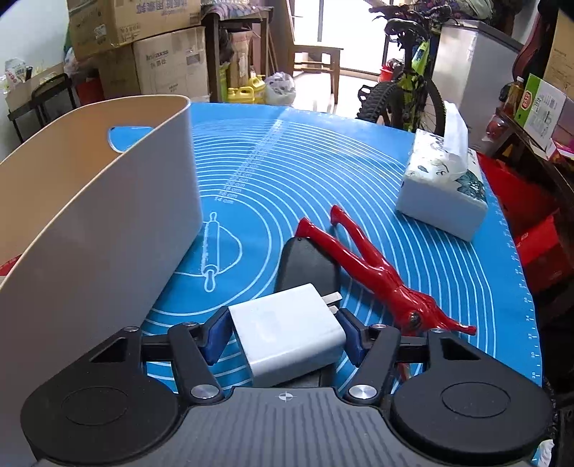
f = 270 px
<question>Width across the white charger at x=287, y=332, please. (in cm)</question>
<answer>Close to 4.3 cm.</answer>
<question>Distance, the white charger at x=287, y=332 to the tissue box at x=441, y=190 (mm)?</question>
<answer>The distance is about 198 mm.</answer>
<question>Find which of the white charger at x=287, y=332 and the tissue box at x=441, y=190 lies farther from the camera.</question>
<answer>It's the tissue box.</answer>
